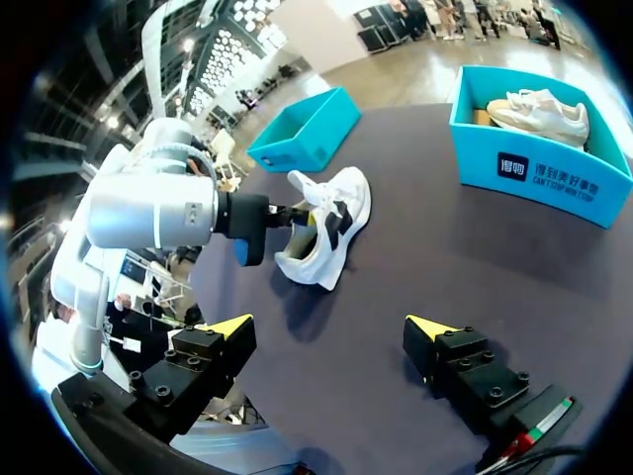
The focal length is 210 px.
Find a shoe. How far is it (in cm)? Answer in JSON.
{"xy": [313, 257], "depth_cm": 36.1}
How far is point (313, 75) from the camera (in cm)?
458.8
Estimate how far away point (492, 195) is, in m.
0.294
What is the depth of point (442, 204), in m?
0.350
